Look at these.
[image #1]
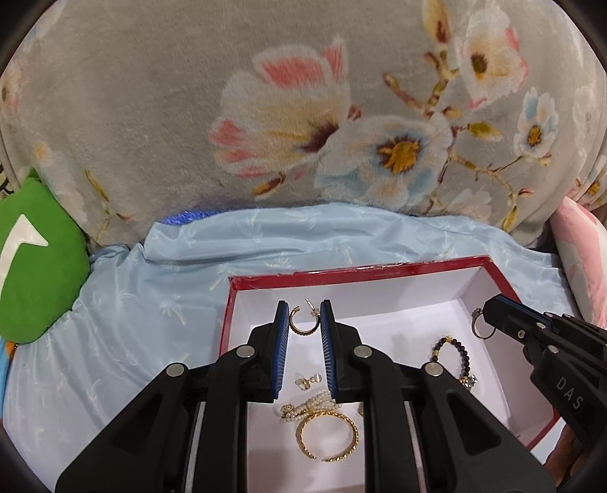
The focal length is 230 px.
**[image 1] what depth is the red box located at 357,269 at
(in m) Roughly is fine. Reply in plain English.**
Along the camera's viewing axis, the red box located at 357,269 is 0.23 m out.

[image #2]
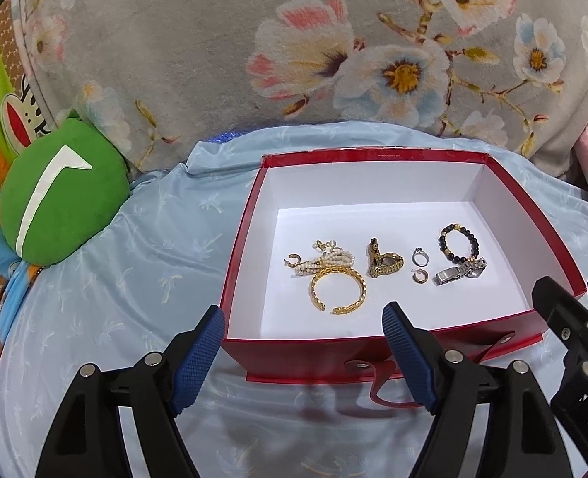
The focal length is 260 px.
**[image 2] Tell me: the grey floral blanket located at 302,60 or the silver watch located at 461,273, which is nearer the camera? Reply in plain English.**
Comparing how far the grey floral blanket located at 302,60 and the silver watch located at 461,273 are from the camera, the nearer is the silver watch.

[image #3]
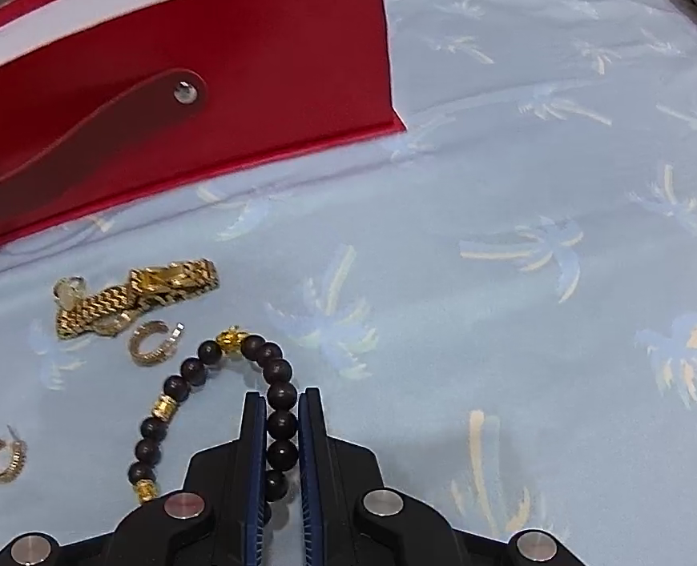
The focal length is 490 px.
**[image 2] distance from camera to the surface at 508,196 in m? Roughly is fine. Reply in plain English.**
Relative to the camera, the surface at 508,196 sits at a depth of 0.24 m.

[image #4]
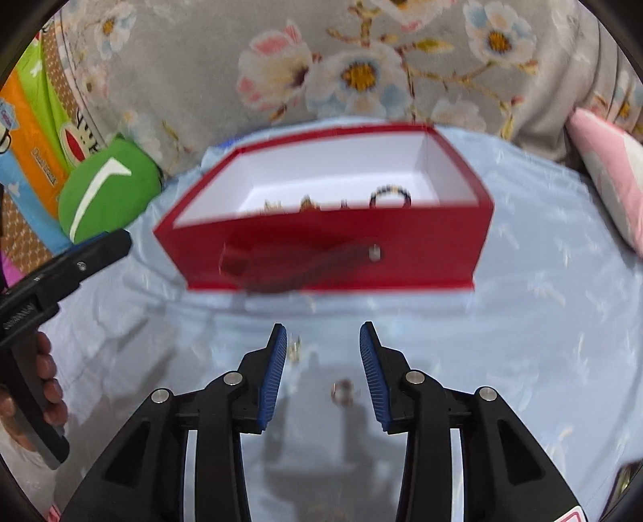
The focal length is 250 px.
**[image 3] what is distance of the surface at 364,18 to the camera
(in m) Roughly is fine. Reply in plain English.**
The surface at 364,18 lies at roughly 0.20 m from the camera.

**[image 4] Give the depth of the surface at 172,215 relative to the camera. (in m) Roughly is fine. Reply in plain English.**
Measured from the camera, the surface at 172,215 is 0.25 m away.

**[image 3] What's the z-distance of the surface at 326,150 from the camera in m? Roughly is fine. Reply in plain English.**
The estimated depth of the surface at 326,150 from the camera is 0.24 m.

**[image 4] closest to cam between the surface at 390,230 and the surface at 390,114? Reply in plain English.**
Between the surface at 390,230 and the surface at 390,114, the one more in the foreground is the surface at 390,230.

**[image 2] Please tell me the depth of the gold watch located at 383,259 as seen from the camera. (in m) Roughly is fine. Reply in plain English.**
Along the camera's viewing axis, the gold watch located at 383,259 is 0.27 m out.

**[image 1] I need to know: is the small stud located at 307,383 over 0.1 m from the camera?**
yes

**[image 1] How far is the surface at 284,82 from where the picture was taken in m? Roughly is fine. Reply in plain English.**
The surface at 284,82 lies at roughly 0.21 m from the camera.

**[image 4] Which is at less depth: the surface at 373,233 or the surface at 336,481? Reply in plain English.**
Depth-wise, of the surface at 373,233 and the surface at 336,481, the nearer is the surface at 336,481.

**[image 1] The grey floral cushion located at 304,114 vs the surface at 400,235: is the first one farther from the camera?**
no

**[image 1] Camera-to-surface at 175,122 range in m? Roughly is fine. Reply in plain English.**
Relative to the camera, the surface at 175,122 sits at a depth of 0.23 m.

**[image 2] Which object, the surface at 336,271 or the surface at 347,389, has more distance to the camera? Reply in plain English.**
Between the surface at 336,271 and the surface at 347,389, the one lying at greater depth is the surface at 336,271.

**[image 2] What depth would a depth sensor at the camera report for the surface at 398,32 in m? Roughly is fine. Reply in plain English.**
From the lens, the surface at 398,32 is about 0.27 m away.

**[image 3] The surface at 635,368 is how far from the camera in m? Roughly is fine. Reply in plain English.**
The surface at 635,368 has a depth from the camera of 0.14 m.

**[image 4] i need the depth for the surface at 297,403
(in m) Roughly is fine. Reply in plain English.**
The z-distance from the camera to the surface at 297,403 is 0.17 m.

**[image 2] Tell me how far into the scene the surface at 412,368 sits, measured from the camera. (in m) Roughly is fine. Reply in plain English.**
Looking through the camera, the surface at 412,368 is about 0.08 m away.

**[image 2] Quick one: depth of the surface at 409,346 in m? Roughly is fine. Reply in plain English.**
The distance between the lens and the surface at 409,346 is 0.08 m.

